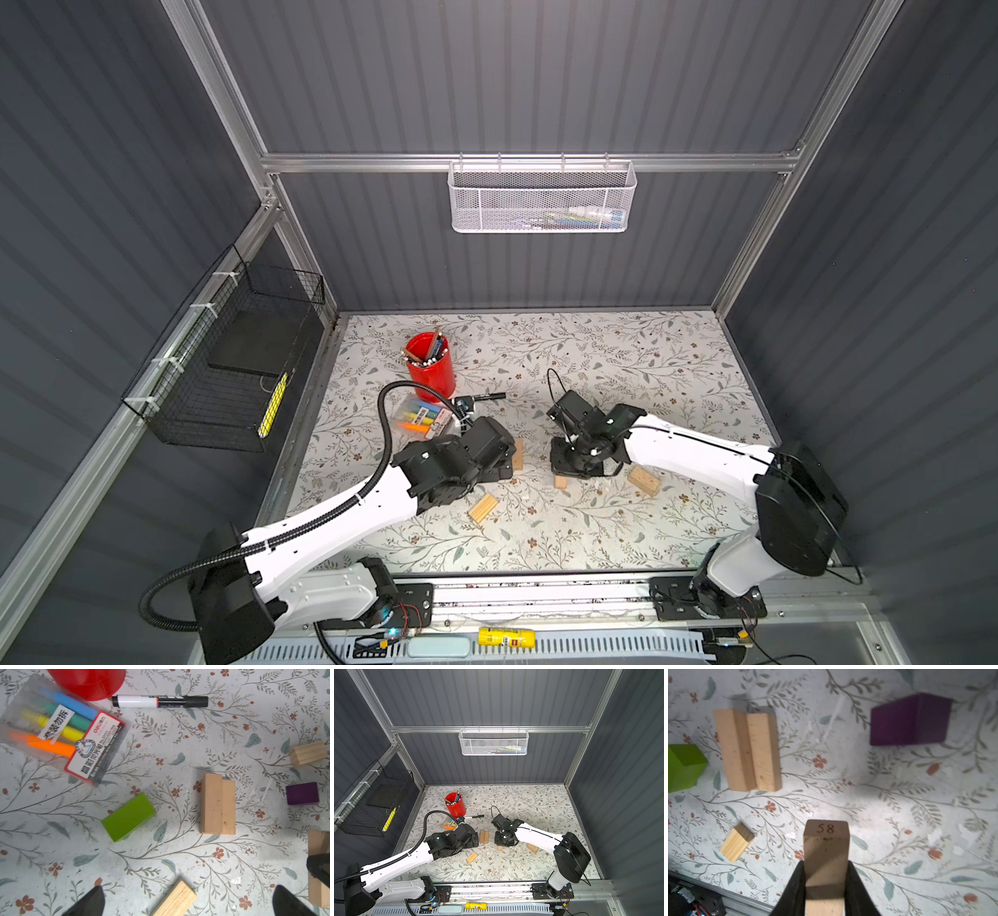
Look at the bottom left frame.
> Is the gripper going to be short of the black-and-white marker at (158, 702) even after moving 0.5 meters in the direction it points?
No
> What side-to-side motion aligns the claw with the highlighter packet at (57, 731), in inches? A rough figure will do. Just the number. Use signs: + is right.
-7
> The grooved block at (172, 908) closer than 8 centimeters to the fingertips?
No
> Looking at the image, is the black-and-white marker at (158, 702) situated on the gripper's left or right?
left
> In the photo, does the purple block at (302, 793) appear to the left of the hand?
No
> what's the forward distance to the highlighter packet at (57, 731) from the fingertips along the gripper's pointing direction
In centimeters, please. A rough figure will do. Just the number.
18
